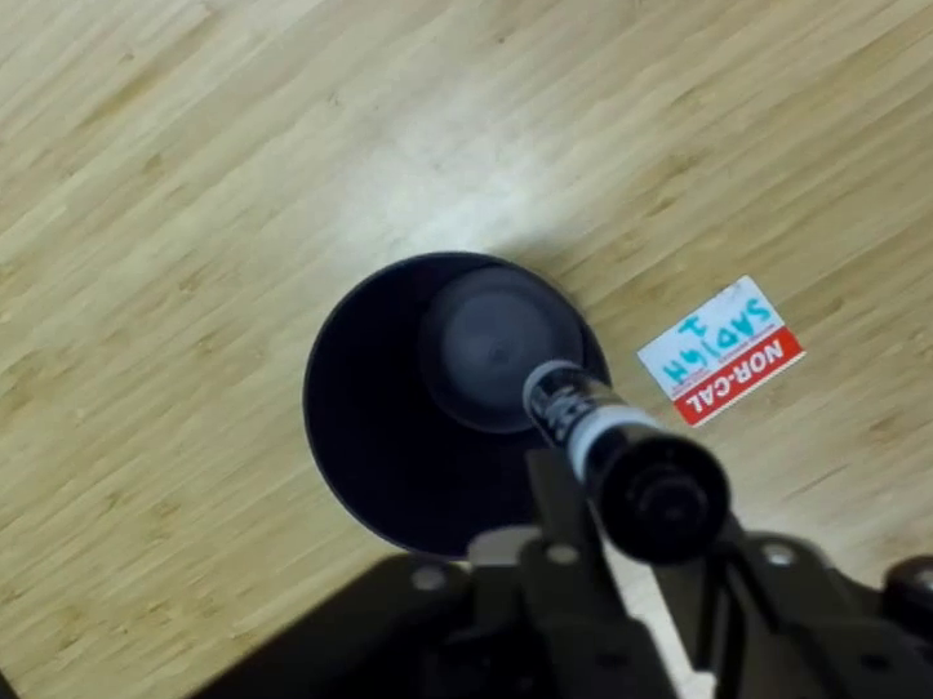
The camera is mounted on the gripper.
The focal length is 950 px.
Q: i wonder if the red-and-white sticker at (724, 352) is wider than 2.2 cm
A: Yes
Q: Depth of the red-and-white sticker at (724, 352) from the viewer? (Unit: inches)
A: 14.4 in
